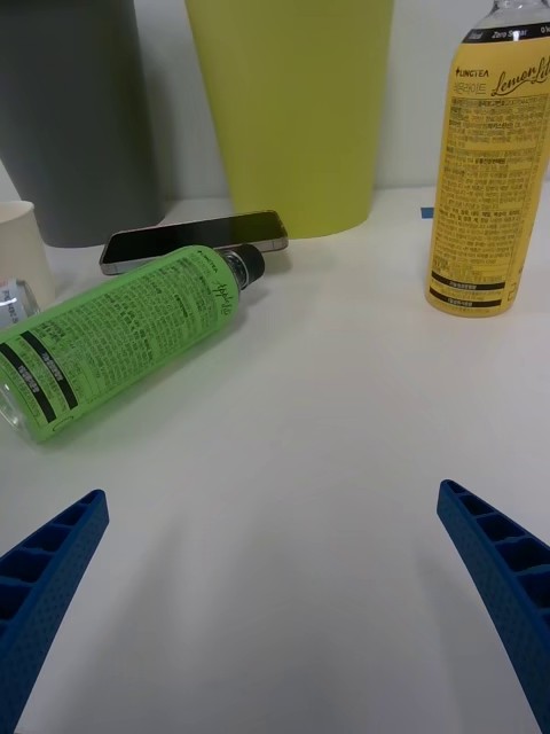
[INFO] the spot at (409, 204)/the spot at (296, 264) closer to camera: spot at (296, 264)
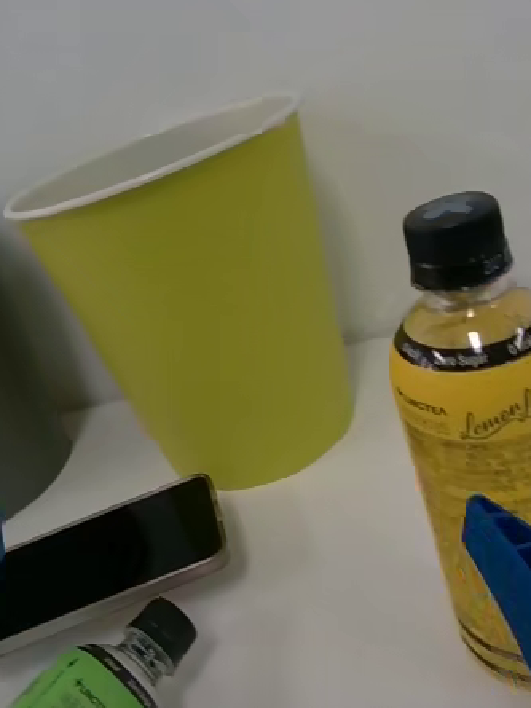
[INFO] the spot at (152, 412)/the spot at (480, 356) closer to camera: spot at (480, 356)
